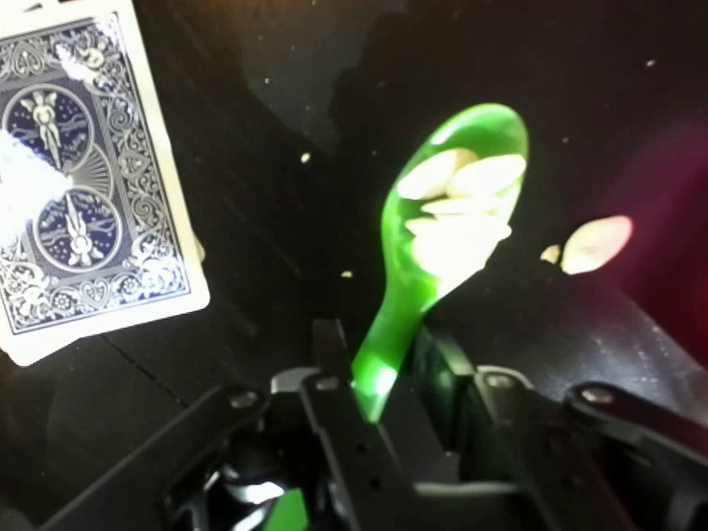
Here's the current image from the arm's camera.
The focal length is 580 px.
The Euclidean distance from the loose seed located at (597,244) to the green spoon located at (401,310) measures 6 centimeters.
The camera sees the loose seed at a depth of 17 centimeters.
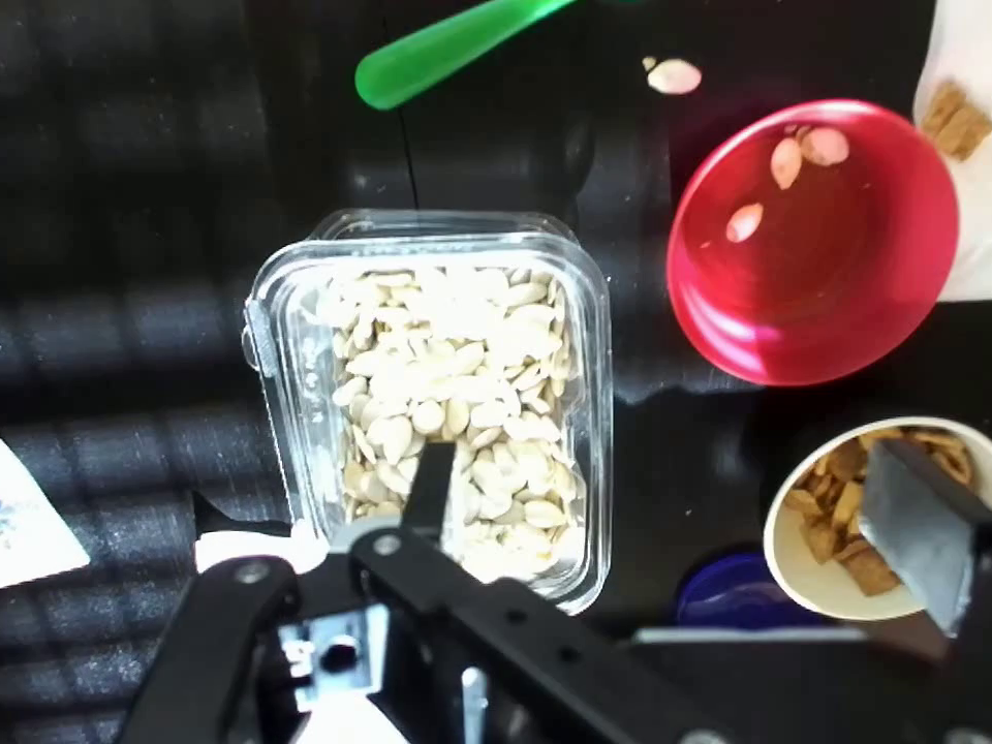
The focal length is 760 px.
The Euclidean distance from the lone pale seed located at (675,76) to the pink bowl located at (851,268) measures 12 centimeters.
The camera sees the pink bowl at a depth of 36 centimeters.
